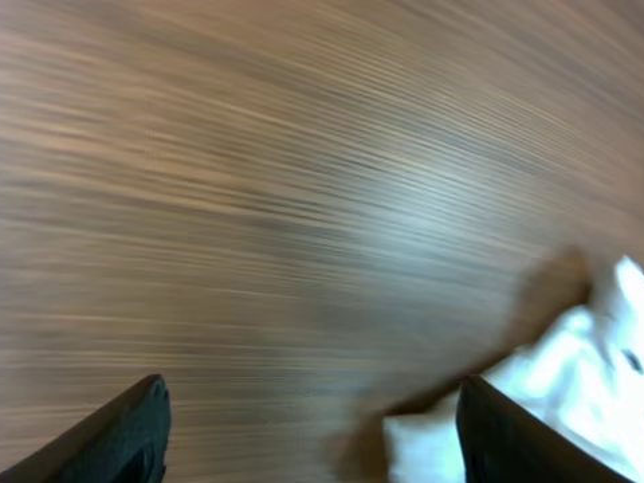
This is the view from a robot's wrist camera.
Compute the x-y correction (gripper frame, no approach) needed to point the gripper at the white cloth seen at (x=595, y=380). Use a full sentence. Move the gripper 6.4 inches to the right and 4.3 inches down.
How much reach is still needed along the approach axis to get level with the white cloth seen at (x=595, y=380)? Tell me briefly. Roughly 4.7 inches ahead of the tips.
